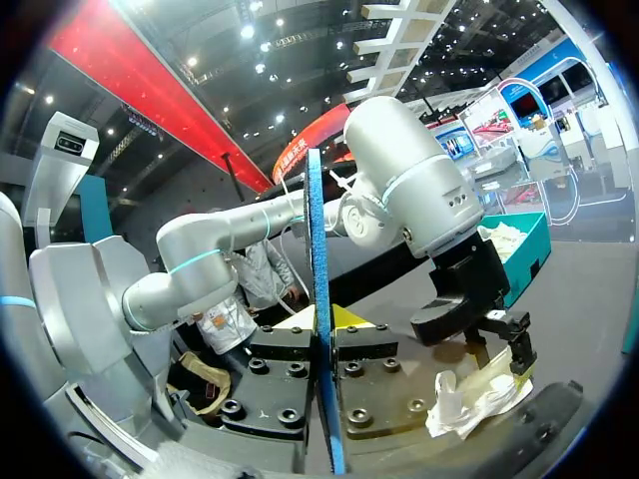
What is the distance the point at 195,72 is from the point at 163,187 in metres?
3.937

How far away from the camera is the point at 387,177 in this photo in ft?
0.683

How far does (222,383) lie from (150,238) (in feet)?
19.816

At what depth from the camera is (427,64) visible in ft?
15.777

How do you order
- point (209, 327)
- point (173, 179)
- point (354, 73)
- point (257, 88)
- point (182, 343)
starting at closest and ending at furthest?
point (209, 327)
point (182, 343)
point (257, 88)
point (354, 73)
point (173, 179)

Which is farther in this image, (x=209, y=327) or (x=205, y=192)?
(x=205, y=192)

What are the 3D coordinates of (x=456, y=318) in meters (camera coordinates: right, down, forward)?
(0.121, 0.081, 0.153)

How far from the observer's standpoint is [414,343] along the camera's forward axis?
1.586 feet

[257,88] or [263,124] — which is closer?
[257,88]

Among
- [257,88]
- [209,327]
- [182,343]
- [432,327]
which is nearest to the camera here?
[432,327]

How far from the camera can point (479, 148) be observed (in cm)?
535.8

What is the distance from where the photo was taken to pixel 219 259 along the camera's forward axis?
0.380 metres

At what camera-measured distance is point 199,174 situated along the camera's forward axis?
584.5cm

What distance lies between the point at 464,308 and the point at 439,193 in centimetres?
11.1

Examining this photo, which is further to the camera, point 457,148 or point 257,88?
point 457,148

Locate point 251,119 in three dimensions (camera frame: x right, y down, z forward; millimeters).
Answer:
(-2113, -3200, 5299)

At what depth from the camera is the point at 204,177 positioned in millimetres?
5888

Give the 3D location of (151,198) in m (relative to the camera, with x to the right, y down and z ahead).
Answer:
(-5.655, -1.031, 5.185)

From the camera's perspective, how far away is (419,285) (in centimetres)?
80.8

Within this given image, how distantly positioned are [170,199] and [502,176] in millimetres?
9746

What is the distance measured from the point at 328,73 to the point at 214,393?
6.945m

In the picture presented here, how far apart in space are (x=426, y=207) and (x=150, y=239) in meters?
7.454

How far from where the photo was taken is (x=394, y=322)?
2.150 feet
